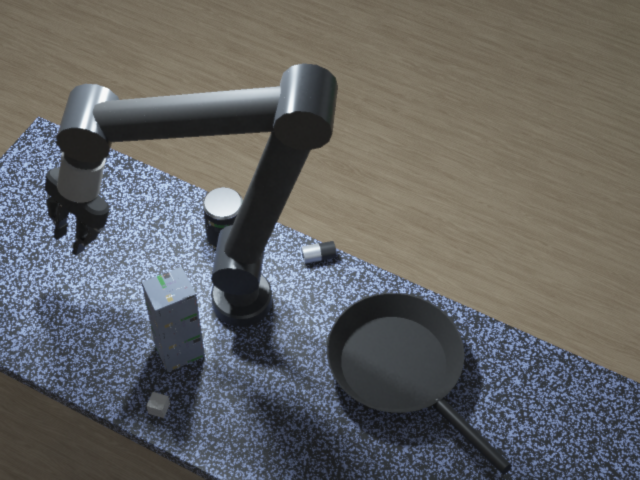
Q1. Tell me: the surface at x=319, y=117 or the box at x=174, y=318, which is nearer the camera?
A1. The surface at x=319, y=117.

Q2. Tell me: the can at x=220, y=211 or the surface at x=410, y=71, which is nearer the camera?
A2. The can at x=220, y=211.

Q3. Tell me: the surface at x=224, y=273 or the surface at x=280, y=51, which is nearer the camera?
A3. The surface at x=224, y=273.

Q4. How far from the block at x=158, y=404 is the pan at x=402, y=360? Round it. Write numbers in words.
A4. Forty-three centimetres.

